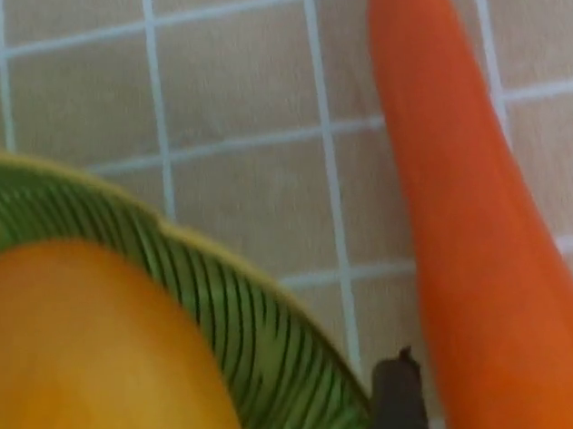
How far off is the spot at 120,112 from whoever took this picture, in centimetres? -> Roughly 25.8 centimetres
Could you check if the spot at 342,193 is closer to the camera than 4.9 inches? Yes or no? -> No
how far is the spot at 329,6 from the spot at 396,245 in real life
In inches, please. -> Roughly 3.0 inches
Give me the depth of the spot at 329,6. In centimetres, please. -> Roughly 25.0 centimetres
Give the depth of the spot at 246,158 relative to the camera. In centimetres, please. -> Roughly 24.7 centimetres
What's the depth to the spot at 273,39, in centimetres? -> Roughly 25.2 centimetres
